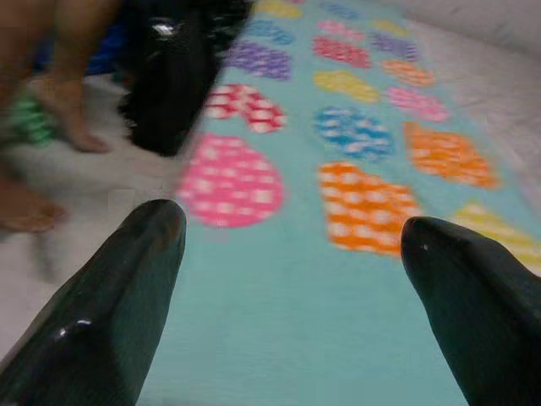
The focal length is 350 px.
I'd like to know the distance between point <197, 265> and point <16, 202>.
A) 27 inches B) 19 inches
A
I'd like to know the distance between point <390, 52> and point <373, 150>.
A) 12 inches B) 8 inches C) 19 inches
C
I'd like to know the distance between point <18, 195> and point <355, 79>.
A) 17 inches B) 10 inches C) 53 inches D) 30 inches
D
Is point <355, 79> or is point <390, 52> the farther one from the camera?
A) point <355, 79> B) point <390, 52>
B
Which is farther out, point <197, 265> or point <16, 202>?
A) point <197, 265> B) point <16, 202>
B
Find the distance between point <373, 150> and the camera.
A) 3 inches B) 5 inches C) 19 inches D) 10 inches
C
